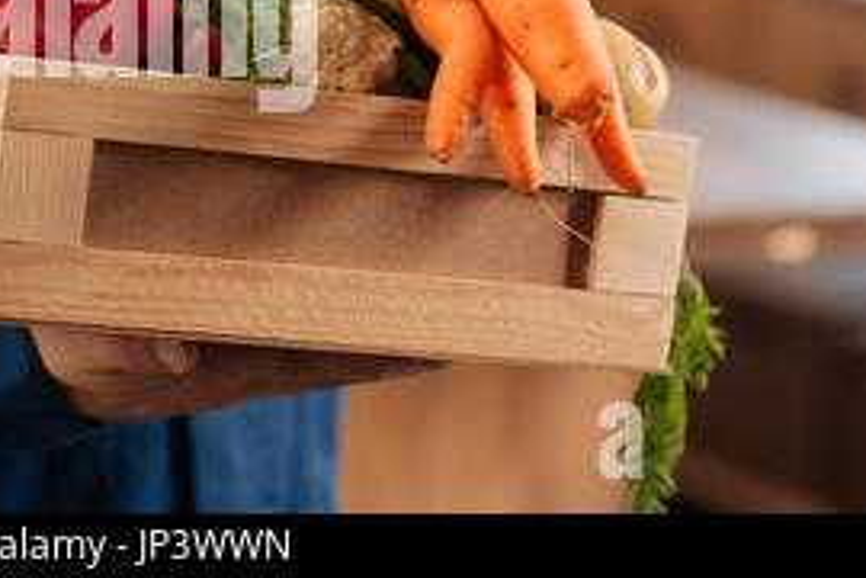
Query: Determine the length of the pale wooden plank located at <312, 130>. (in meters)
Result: 0.29
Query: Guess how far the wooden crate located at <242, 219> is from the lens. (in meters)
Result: 1.41
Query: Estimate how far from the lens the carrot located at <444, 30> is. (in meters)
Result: 1.41
